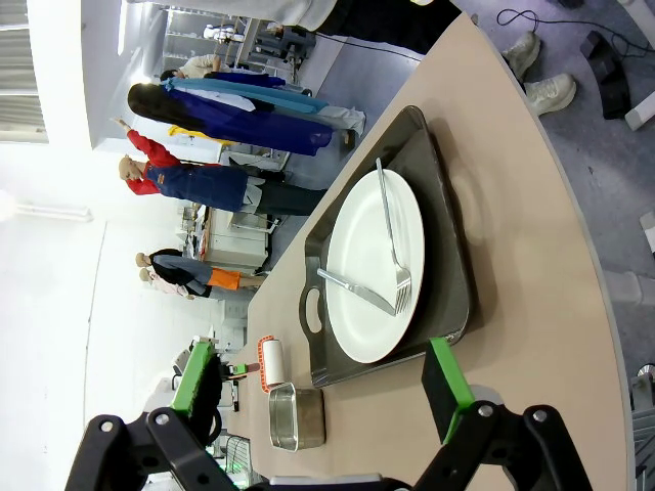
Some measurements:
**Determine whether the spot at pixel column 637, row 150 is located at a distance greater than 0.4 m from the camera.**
yes

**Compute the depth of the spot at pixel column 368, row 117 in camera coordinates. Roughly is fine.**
2.4 m

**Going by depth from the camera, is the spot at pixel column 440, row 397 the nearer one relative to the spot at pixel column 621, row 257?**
yes

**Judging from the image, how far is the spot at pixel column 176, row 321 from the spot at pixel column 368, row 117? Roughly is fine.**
3.4 m

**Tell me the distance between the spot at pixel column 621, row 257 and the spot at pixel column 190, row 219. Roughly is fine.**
4.7 m

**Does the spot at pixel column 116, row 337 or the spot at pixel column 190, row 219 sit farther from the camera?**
the spot at pixel column 190, row 219

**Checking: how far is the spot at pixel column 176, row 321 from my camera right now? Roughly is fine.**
4.3 m

